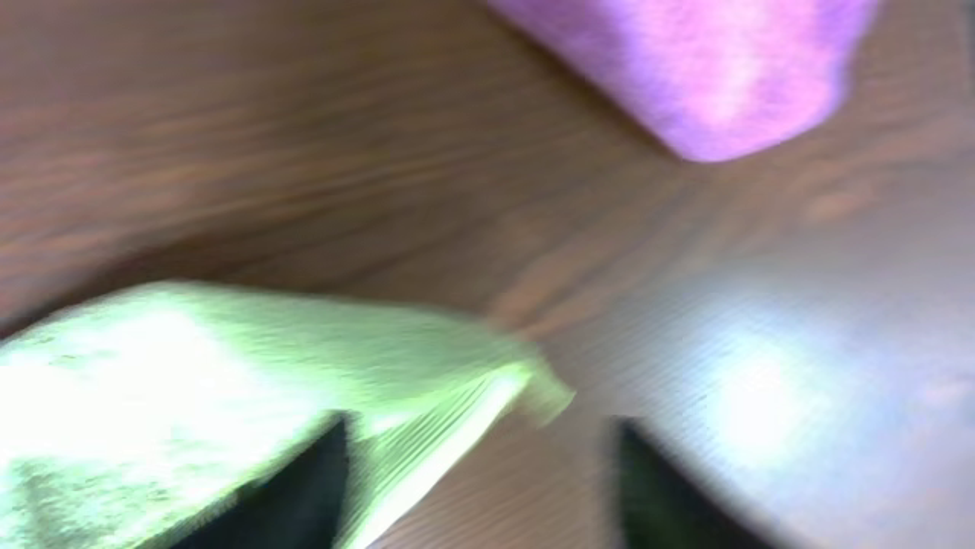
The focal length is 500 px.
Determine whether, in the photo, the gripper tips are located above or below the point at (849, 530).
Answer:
above
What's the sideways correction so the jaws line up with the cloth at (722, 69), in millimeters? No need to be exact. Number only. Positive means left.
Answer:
-119
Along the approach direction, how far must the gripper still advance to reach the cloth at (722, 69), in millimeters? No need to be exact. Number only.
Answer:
197
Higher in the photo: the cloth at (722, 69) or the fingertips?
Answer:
the cloth at (722, 69)
